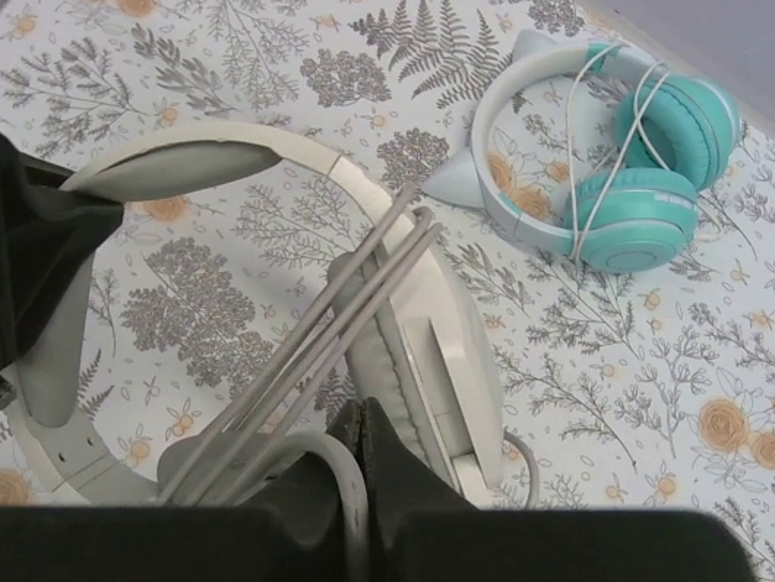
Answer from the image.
How far away from the viewer does the teal headphones sit? (in metres) Just the number.
0.379
Before I do anything, I need to know how wide the teal headphones is. (in metres) Just the number.
0.168
Determine the distance from the padded ear cup at (376,358) to the teal headphones at (630,220). (in metres) Just the number.
0.256
